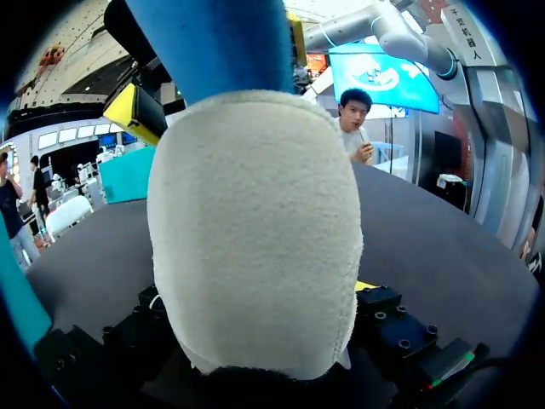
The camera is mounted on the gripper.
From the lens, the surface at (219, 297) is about 4 cm away.
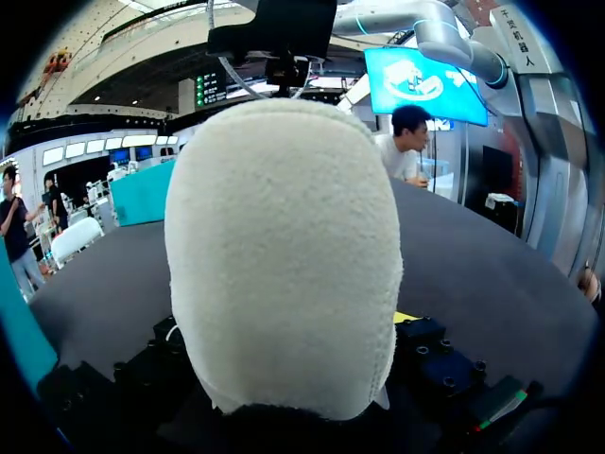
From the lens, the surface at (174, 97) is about 487 cm away.
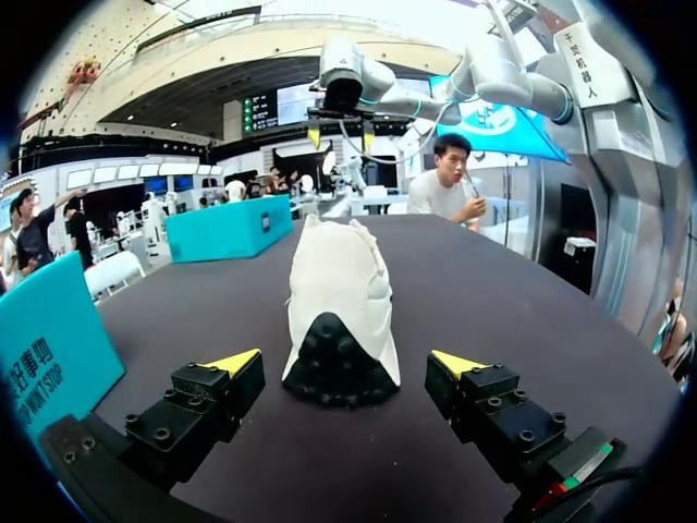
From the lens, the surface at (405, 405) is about 14 cm away.
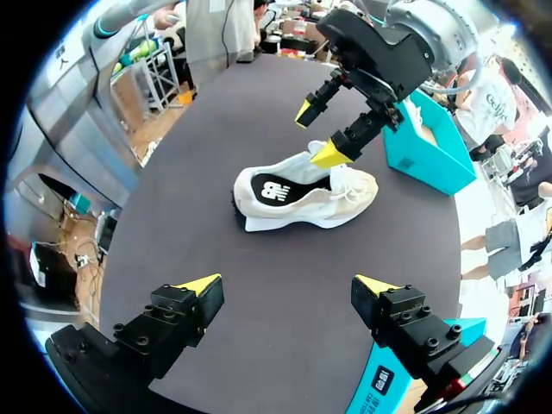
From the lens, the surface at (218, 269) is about 31 cm away.
